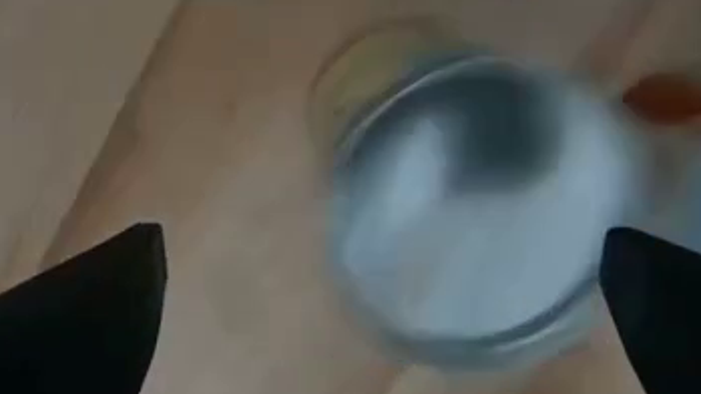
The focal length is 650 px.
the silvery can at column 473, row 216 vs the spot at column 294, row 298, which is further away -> spot at column 294, row 298
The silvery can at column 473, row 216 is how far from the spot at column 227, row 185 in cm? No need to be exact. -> 11
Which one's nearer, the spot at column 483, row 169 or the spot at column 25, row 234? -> spot at column 483, row 169
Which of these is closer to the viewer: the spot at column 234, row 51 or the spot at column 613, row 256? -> spot at column 613, row 256
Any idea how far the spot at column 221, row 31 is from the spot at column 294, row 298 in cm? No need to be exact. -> 10
